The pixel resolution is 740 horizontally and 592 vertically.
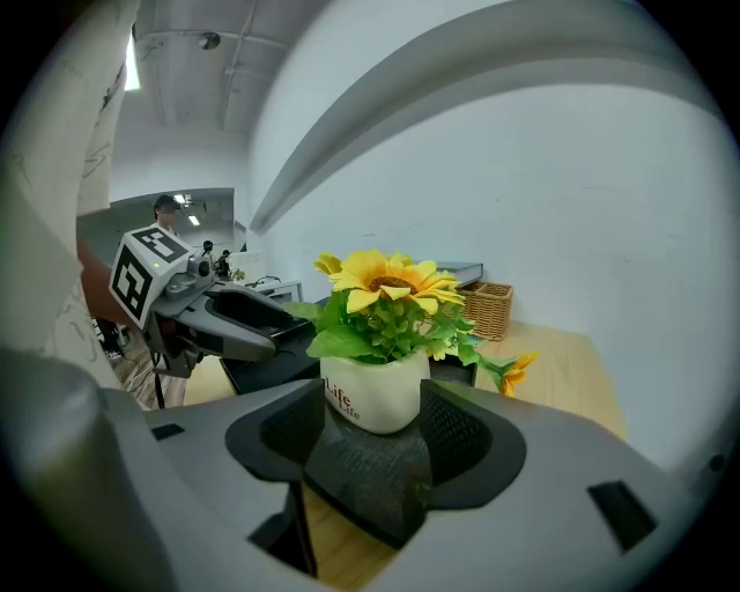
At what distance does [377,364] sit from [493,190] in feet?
1.521

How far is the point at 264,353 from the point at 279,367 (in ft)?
0.355

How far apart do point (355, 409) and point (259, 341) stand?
0.110 meters

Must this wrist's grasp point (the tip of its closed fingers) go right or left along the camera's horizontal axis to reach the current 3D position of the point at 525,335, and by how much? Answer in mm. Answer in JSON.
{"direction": "right", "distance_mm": 331}

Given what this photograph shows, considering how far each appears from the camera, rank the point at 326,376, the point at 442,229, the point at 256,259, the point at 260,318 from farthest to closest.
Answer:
the point at 256,259 > the point at 442,229 > the point at 260,318 > the point at 326,376

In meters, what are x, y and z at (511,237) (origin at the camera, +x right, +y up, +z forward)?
(0.328, 0.132, 0.334)

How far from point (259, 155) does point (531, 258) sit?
2085 millimetres

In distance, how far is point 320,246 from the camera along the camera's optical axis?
3.161 ft

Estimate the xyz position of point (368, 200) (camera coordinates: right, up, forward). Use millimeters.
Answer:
(-11, 361, 628)

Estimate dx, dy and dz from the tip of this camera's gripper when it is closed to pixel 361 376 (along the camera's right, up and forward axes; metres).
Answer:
(-0.001, -0.017, 0.034)

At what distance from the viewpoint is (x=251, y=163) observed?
1.564 meters

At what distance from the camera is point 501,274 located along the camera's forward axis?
1.214ft

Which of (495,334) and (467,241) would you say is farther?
(467,241)

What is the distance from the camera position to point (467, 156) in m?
0.348

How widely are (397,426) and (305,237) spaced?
3.785 ft

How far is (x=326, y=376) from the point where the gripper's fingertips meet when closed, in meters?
0.076

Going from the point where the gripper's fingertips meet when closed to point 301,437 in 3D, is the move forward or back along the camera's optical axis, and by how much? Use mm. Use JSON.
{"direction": "back", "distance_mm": 38}

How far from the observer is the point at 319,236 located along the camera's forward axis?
0.949 metres

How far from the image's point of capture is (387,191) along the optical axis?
556mm

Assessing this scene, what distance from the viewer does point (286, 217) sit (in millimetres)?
1285

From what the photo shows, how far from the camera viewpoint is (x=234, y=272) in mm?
1089

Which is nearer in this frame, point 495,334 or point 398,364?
point 398,364

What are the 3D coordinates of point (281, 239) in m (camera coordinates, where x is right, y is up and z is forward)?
(-0.822, 0.500, 1.471)

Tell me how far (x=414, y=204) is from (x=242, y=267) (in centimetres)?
129.0

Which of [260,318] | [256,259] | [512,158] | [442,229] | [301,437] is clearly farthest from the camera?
[256,259]

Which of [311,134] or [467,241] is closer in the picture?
[467,241]

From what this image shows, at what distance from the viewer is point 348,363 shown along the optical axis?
14.5 centimetres
